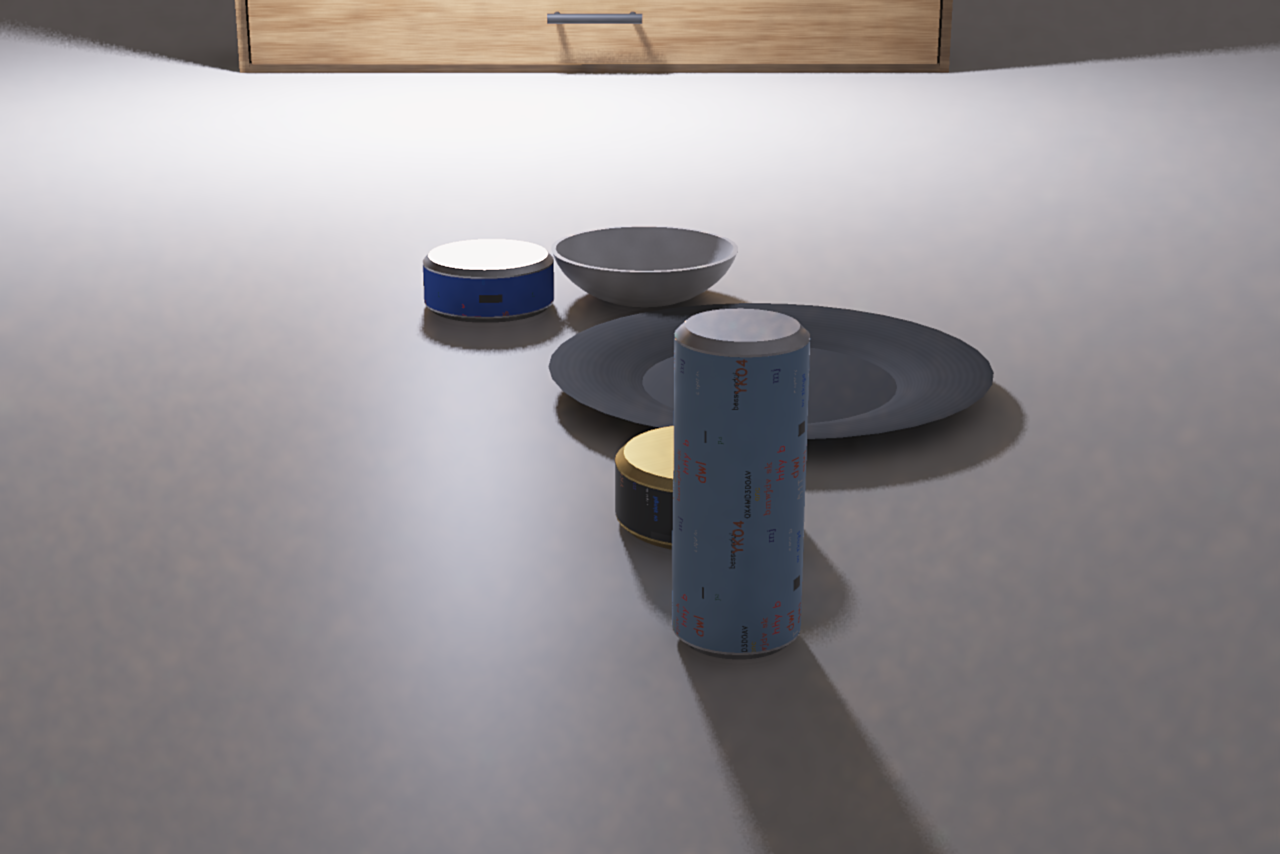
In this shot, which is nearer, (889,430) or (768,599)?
(768,599)

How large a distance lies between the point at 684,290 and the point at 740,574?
497mm

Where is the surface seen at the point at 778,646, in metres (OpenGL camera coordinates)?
(0.056, -0.088, -0.780)

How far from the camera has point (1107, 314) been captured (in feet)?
4.095

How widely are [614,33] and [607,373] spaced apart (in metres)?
1.091

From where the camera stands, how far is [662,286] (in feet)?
4.027

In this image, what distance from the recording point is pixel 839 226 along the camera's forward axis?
1471 millimetres

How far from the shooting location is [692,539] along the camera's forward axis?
767 mm

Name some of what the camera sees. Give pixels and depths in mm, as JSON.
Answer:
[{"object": "bowl", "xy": [644, 256], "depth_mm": 1327}, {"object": "plate", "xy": [846, 368], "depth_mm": 1127}]

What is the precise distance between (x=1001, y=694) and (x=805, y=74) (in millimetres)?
1467

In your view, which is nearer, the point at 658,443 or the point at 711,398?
the point at 711,398

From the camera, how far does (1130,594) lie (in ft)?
2.757

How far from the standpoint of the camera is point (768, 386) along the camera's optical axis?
0.739 meters

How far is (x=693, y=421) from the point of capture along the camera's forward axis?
29.55 inches

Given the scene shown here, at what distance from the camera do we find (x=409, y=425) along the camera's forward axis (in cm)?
104.4

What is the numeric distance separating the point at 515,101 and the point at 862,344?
900 millimetres

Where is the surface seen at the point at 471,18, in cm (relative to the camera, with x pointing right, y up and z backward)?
(-18.3, 44.4, -210.5)

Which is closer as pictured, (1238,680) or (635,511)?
(1238,680)
